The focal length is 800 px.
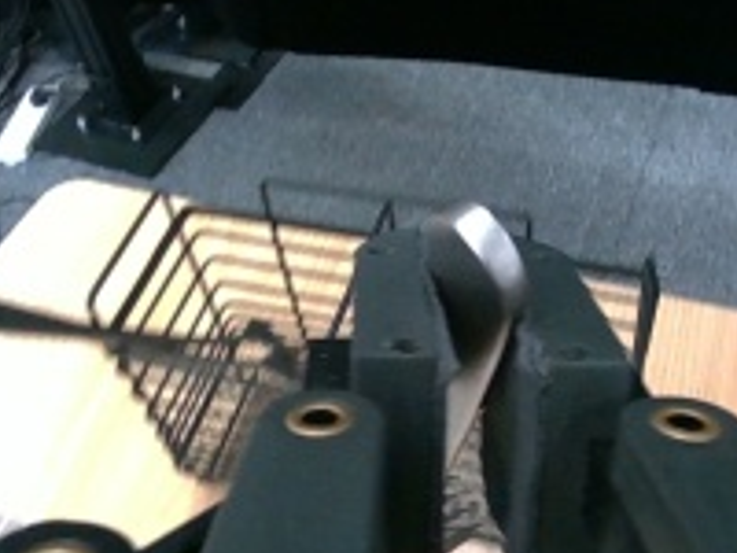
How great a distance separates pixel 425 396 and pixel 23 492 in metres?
0.394

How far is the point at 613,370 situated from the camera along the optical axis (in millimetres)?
82

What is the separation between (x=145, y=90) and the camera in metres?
1.636

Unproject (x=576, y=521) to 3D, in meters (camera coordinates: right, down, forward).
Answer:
(0.023, 0.027, 0.087)

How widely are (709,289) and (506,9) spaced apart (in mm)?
552

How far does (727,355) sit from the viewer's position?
0.410 metres

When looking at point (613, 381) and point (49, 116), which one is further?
point (49, 116)

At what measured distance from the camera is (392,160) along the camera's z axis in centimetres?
153.3

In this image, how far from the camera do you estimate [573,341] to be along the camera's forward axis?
0.087 metres

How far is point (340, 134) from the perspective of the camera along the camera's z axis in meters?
1.602

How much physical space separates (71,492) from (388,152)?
1.205 m

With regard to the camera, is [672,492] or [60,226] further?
[60,226]

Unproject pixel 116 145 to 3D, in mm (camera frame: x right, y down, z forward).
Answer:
(-498, -257, 1620)

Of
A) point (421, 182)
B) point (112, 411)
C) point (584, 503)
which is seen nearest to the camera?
point (584, 503)

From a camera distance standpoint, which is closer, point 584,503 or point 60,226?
point 584,503

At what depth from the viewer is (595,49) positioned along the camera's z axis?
1285 mm

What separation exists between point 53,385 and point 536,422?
0.426 m

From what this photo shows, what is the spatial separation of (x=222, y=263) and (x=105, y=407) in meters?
0.115

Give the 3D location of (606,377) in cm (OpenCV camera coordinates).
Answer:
(2.5, 1.1, 8.2)

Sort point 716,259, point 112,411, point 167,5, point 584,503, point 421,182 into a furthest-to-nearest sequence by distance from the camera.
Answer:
point 167,5, point 421,182, point 716,259, point 112,411, point 584,503

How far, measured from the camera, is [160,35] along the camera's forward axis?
186.8 cm

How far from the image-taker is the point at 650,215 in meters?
1.357

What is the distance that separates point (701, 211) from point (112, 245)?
3.615 ft
